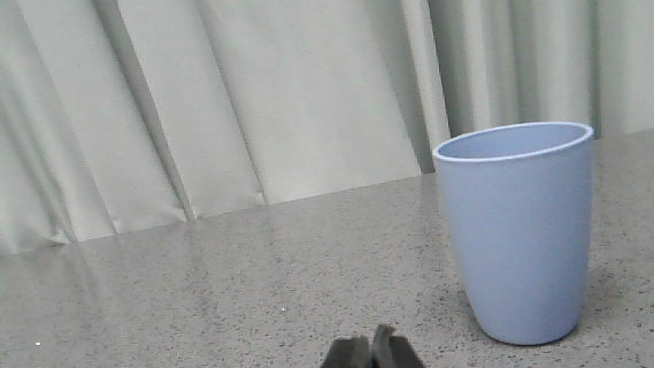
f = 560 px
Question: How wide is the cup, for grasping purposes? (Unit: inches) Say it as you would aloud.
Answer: three inches

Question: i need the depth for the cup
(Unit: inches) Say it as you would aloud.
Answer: ten inches

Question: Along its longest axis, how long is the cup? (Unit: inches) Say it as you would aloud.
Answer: five inches

